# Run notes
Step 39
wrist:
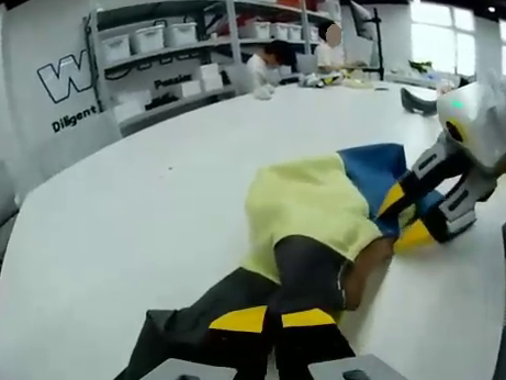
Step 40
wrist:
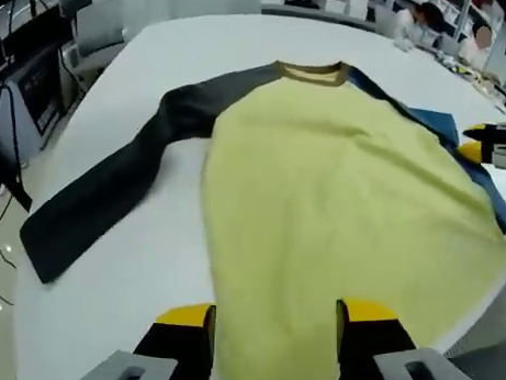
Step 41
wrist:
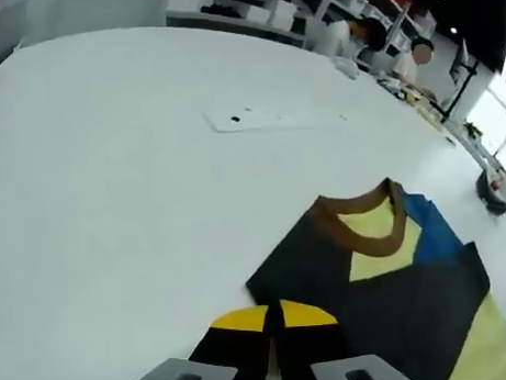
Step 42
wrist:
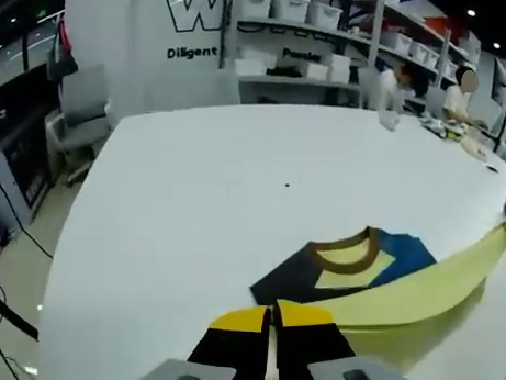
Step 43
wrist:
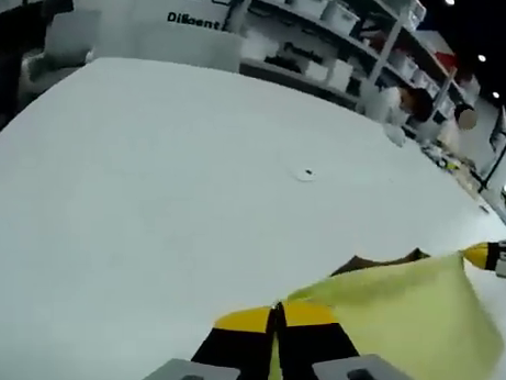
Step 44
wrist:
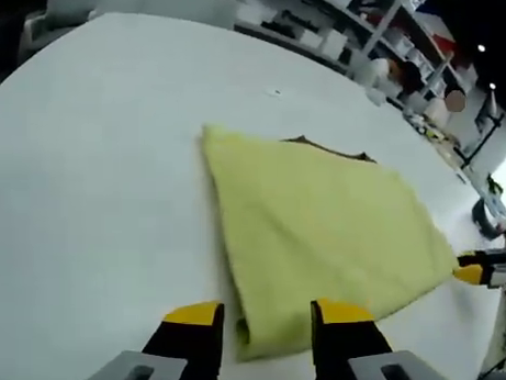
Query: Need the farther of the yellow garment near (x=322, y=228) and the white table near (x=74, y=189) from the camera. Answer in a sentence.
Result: The more distant is the yellow garment.
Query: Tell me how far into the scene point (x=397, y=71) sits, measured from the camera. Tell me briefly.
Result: 132.5 centimeters, roughly.
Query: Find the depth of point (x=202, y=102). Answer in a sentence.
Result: It's roughly 27.9 centimeters from the lens.
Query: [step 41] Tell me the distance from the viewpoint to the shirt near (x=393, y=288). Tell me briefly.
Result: About 15.5 centimeters.
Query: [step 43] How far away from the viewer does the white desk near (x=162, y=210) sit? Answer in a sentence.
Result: The depth is 19.4 centimeters.
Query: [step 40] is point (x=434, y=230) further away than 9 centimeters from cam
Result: yes
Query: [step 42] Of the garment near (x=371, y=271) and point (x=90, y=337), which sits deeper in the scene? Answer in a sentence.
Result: The garment near (x=371, y=271) lies farther out.
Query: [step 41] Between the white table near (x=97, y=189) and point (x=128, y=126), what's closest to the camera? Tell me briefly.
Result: The white table near (x=97, y=189), it seems.
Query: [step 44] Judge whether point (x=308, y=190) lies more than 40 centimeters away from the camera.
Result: no
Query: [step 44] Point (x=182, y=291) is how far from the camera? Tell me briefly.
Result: Depth: 12.5 centimeters.
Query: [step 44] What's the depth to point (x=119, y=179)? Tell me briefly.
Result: 15.8 centimeters or so.
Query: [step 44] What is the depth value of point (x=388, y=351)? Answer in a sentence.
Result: It's roughly 5.7 centimeters from the lens.
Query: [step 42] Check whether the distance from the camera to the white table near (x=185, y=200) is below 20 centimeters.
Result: no
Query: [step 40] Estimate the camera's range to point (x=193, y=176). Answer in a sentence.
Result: I'd estimate 21.1 centimeters.
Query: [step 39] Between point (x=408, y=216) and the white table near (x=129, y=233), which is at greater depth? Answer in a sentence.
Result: The farther one is the white table near (x=129, y=233).
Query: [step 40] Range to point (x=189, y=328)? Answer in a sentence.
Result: It's roughly 8.1 centimeters from the lens.
